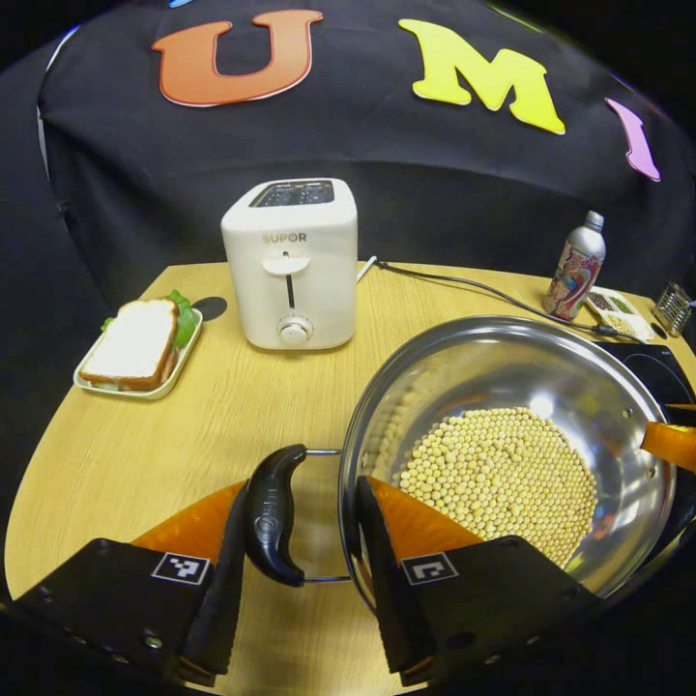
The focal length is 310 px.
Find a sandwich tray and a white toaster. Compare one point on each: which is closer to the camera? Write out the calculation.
Sandwich tray: pixel (159, 392), depth ≈ 26.8 cm
White toaster: pixel (289, 223), depth ≈ 21.8 cm
Depths: 21.8 < 26.8
Closer: white toaster
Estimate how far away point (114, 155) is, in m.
0.360
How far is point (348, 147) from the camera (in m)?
0.409
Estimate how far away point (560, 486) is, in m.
0.159
